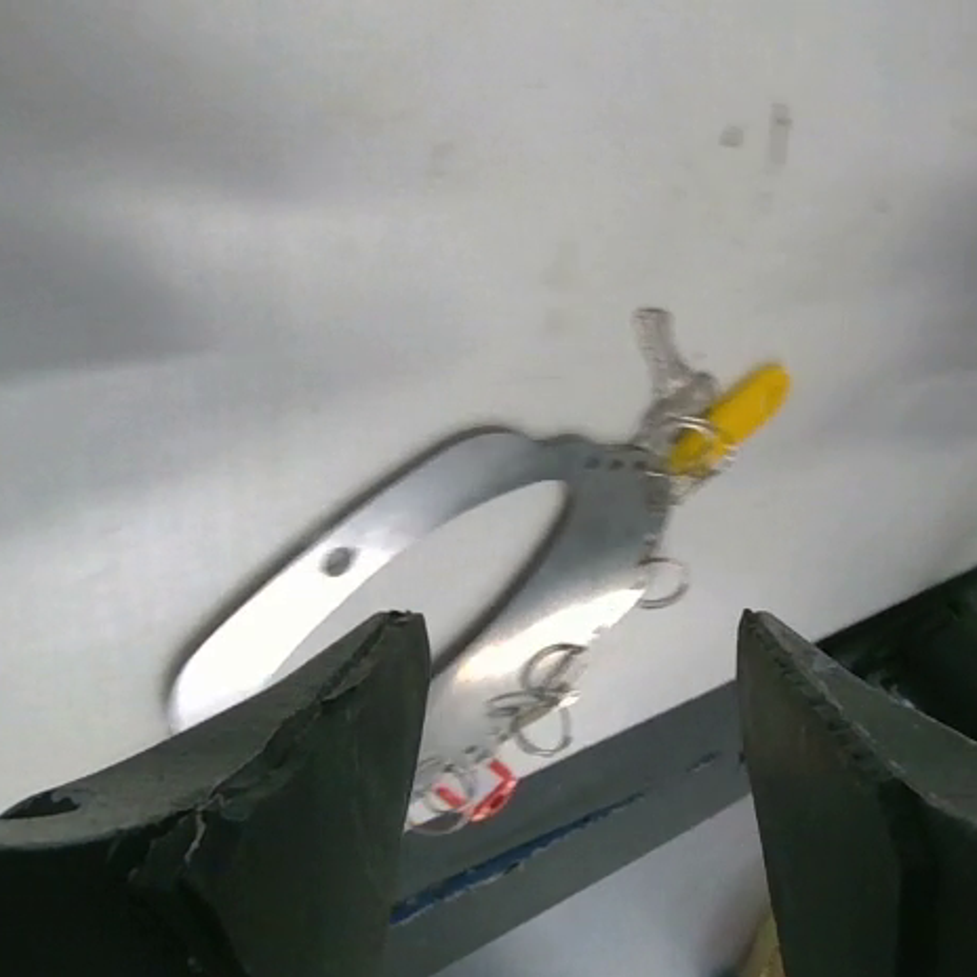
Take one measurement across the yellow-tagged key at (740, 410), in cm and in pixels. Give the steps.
Actual span ≈ 4.6 cm
Edge pixels: (673, 472), (784, 372)
Span in the image = √((784 - 673)² + (472 - 372)²) = 149 px
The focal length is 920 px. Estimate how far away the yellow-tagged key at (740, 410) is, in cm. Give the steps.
Distance from the camera = focal length × actual span / span in the image = 920 × 4.6 / 149 = 28.4 cm
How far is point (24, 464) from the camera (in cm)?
15.2
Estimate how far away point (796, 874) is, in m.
0.10
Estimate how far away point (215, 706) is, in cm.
20.9
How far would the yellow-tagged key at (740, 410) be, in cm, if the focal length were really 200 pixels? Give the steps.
Distance from the camera = focal length × actual span / span in the image = 200 × 4.6 / 149 = 6.2 cm
